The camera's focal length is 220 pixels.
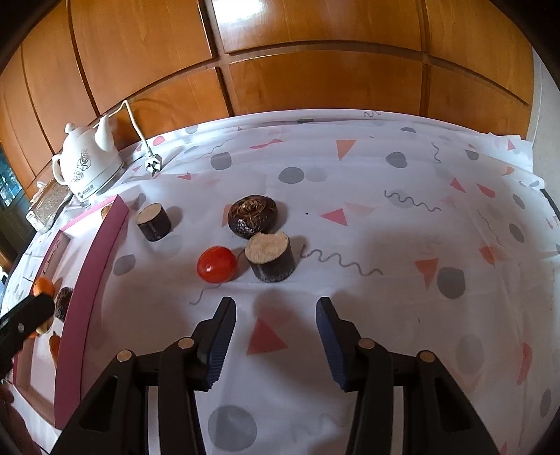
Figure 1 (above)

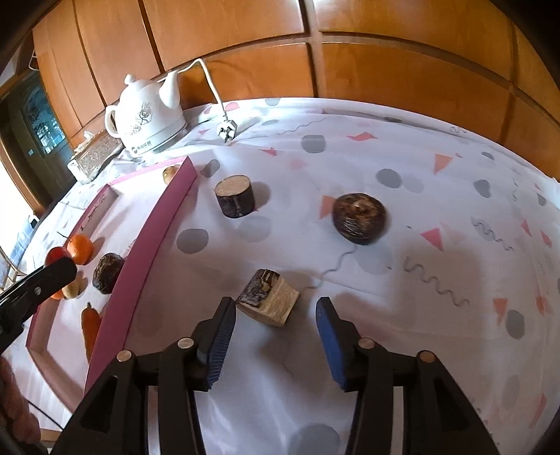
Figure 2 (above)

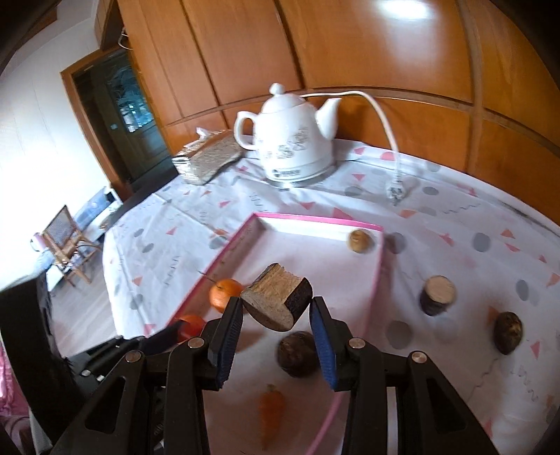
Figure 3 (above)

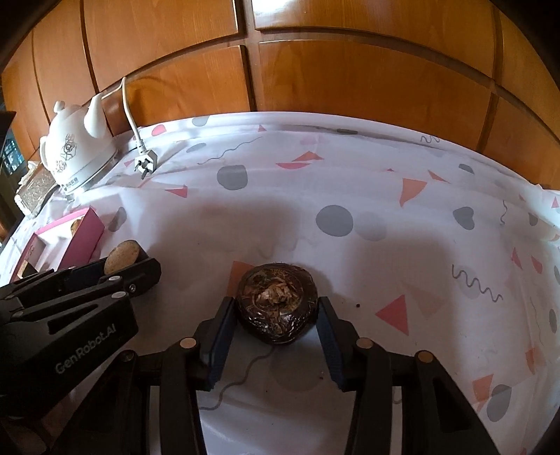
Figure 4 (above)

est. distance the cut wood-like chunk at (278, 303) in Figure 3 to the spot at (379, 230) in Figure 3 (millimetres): 172
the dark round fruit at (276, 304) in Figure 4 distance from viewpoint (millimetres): 103
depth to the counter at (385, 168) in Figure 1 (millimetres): 228
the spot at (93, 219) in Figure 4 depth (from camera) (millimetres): 161
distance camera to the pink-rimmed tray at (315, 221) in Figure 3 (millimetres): 273
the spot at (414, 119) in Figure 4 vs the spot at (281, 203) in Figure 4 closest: spot at (281, 203) in Figure 4
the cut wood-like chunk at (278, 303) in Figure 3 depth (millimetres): 110
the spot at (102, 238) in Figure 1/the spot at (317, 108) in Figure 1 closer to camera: spot at (102, 238) in Figure 1
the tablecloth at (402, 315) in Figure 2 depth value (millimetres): 123
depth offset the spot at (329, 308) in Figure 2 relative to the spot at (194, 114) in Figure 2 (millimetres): -306
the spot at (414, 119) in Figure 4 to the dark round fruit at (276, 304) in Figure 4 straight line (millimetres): 321
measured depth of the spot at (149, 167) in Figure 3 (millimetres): 3424
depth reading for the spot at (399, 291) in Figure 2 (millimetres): 134
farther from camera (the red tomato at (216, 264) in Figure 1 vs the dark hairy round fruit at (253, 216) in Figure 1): dark hairy round fruit
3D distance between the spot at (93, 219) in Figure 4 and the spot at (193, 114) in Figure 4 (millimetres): 255
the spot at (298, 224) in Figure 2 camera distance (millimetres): 185
